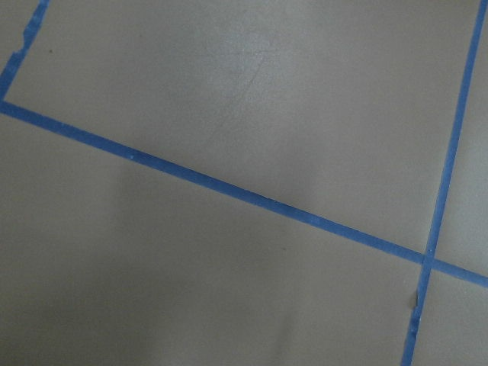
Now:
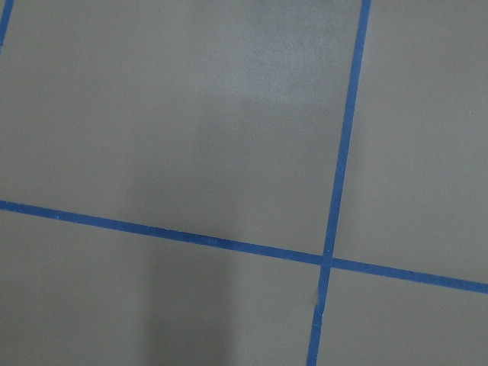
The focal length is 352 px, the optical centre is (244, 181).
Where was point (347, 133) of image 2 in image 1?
[457, 132]
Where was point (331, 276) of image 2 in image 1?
[431, 277]
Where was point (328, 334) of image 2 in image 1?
[422, 341]
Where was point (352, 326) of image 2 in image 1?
[445, 335]
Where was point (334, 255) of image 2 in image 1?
[436, 257]
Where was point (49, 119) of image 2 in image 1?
[140, 37]
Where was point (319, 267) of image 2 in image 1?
[419, 266]
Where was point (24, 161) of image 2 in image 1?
[98, 79]
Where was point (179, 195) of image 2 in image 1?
[284, 161]
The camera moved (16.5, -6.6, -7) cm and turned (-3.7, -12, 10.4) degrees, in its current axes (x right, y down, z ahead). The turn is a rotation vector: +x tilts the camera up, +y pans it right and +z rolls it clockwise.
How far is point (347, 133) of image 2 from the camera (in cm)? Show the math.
In image 1: (457, 132)
Lens distortion: small
With the camera's turn undone = (457, 132) rotated by (3.7, 12, -10.4) degrees = (561, 46)
Disparity in x = 561 - 347 = 214 px
Pixels from centre = 561 - 244 = 317 px
Depth = (focal length × move right - pixels from centre × move ahead) / disparity = (352 × 16.5 - 317 × (-7)) / 214 = (5808 - (-2219)) / 214 = 8027 / 214 = 37.5 cm
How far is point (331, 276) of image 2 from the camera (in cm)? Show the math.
In image 1: (431, 277)
Lens distortion: small
With the camera's turn undone = (431, 277) rotated by (3.7, 12, -10.4) degrees = (551, 219)
Disparity in x = 551 - 331 = 220 px
Pixels from centre = 551 - 244 = 307 px
Depth = (focal length × move right - pixels from centre × move ahead) / disparity = (352 × 16.5 - 307 × (-7)) / 220 = (5808 - (-2149)) / 220 = 7957 / 220 = 36.2 cm
